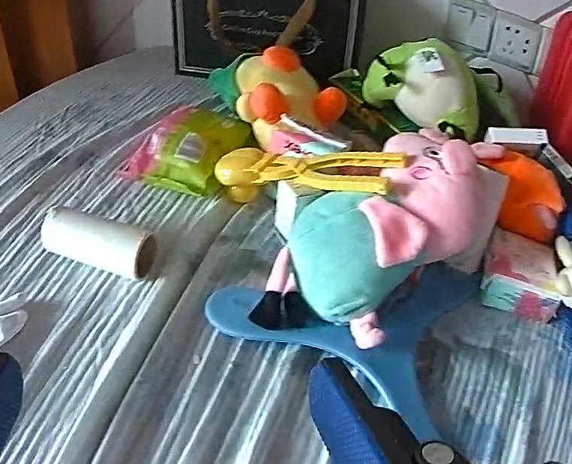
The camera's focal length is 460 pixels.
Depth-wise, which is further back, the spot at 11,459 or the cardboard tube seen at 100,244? The cardboard tube seen at 100,244 is further.
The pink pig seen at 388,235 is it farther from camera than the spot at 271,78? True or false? False
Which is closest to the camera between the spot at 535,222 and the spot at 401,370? I'd say the spot at 401,370.
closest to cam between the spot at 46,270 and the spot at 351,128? It looks like the spot at 46,270 is nearer.
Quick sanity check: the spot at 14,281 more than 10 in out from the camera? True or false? True
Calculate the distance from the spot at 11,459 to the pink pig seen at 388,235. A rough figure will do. Roughly 12 in.
